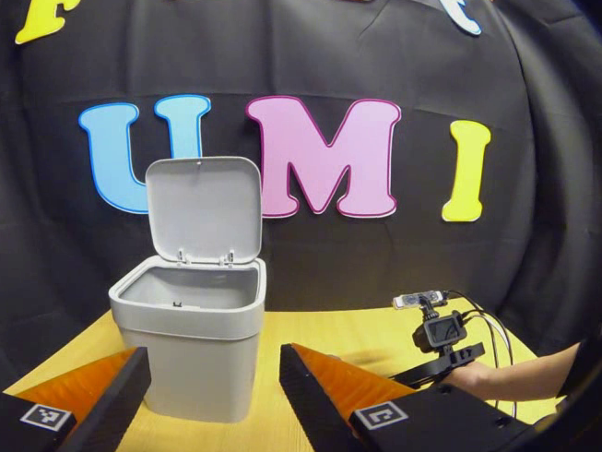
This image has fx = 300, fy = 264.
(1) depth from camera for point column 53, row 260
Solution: 673 millimetres
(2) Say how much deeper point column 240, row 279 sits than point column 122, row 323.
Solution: 205 millimetres
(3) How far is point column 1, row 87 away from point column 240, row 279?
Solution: 901 millimetres
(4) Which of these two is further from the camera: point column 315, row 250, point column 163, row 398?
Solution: point column 315, row 250
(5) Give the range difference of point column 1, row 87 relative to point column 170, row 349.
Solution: 70 millimetres
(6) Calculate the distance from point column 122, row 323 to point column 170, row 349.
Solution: 76 millimetres
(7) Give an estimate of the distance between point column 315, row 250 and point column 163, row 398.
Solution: 524 millimetres
